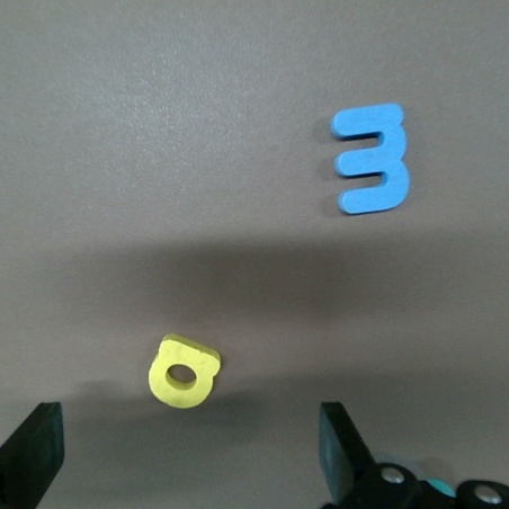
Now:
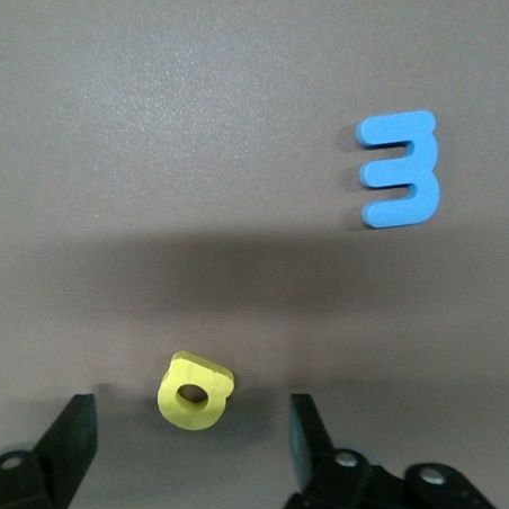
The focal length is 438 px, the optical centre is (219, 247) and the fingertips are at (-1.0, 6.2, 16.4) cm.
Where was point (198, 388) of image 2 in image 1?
[187, 368]
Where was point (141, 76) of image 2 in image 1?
[129, 76]
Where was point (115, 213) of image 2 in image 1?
[107, 204]
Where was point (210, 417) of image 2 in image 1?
[198, 395]
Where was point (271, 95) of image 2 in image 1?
[251, 91]
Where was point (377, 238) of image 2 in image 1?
[355, 227]
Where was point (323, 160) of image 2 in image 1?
[301, 151]
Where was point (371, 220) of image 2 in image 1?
[346, 206]
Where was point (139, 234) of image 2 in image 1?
[129, 224]
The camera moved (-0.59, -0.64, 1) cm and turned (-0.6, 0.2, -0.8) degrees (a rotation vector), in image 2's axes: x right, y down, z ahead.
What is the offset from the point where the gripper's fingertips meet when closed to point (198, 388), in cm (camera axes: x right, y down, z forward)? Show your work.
Same point in image 1: (187, 368)
Lens distortion: small
Without the rotation = (187, 368) rotated by (0.6, -0.2, 0.8) degrees = (184, 363)
Disparity in y = 363 - 388 = -25 px
Pixels from centre = 363 - 247 = 116 px
Depth = (focal length * move down - pixels from centre * move ahead) / disparity = (438 * (-0.64) - 116 * 1) / (-25) = (-280.32 - 116) / (-25) = -396.32 / (-25) = 15.9 cm
Right of the camera = (x - centre x) * depth / focal length = (198 - 219) * 15.9 / 438 = -0.8 cm
Down from the camera = (y - centre y) * depth / focal length = (388 - 247) * 15.9 / 438 = 5.1 cm
Offset = (right, down, depth) - fingertips = (-0.8, 5.1, 15.9) - (-1.0, 6.2, 16.4) = (0.2, -1.1, -0.5) cm
Between the fingers? maybe
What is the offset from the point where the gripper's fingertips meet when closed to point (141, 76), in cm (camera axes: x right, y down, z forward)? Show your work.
Same point in image 1: (129, 76)
Lens distortion: small
Without the rotation = (129, 76) rotated by (0.6, -0.2, 0.8) degrees = (129, 69)
Disparity in x = 129 - 141 = -12 px
Pixels from centre = 129 - 219 = -90 px
Depth = (focal length * move right - pixels from centre * move ahead) / disparity = (438 * (-0.59) - (-90) * 1) / (-12) = (-258.42 - (-90)) / (-12) = -168.42 / (-12) = 14.0 cm
Right of the camera = (x - centre x) * depth / focal length = (141 - 219) * 14.0 / 438 = -2.5 cm
Down from the camera = (y - centre y) * depth / focal length = (76 - 247) * 14.0 / 438 = -5.5 cm
Offset = (right, down, depth) - fingertips = (-2.5, -5.5, 14.0) - (-1.0, 6.2, 16.4) = (-1.5, -11.7, -2.4) cm
Between the fingers? no
